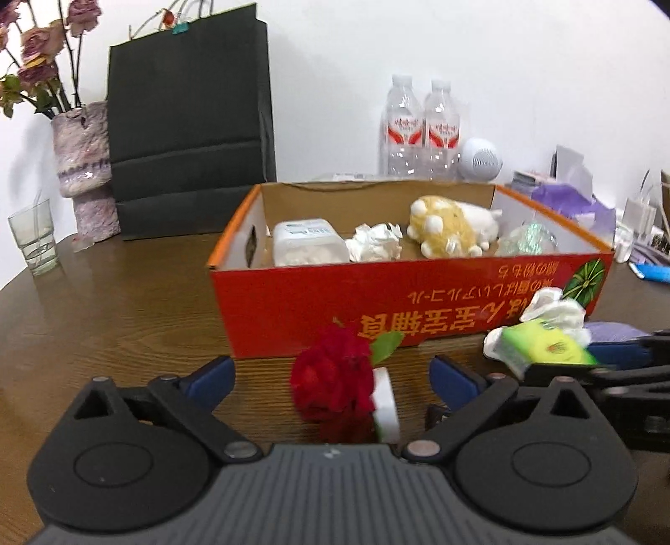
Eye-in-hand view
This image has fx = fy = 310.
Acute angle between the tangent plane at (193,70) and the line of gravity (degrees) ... 4 degrees
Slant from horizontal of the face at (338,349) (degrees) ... 6 degrees
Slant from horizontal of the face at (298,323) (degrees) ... 87 degrees
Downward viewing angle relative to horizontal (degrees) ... 29 degrees
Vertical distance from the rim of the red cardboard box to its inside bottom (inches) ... 2.6 in
